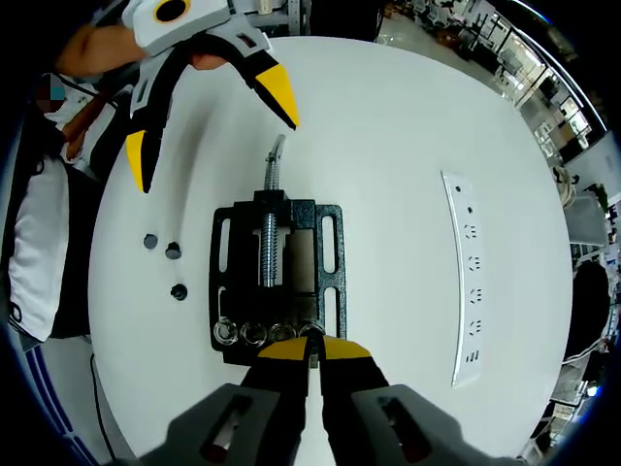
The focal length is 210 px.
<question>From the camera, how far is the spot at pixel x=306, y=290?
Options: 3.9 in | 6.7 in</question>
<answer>6.7 in</answer>
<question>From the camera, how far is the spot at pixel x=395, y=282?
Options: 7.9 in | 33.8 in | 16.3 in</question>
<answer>7.9 in</answer>
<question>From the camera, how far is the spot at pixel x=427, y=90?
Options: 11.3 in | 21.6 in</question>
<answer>11.3 in</answer>
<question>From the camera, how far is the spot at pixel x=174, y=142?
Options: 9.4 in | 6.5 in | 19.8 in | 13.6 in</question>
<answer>9.4 in</answer>
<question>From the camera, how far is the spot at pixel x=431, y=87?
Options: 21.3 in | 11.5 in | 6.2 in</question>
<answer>11.5 in</answer>
